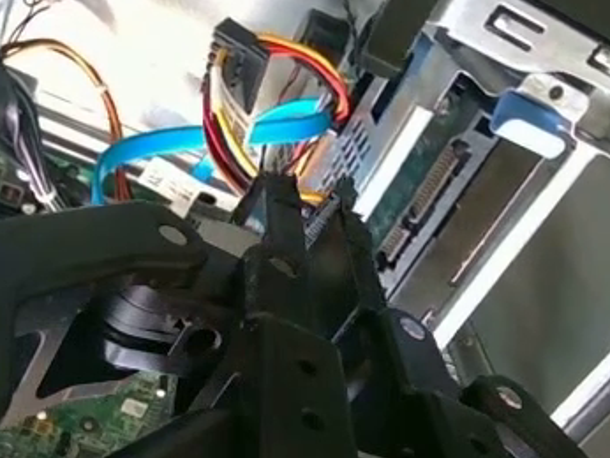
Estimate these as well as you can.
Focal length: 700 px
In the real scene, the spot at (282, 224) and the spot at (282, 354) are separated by five centimetres, point to point.
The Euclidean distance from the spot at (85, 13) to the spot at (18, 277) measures twenty-four centimetres.
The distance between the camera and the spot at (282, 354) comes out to nine centimetres.
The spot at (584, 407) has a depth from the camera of twenty centimetres.
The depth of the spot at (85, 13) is thirty centimetres.
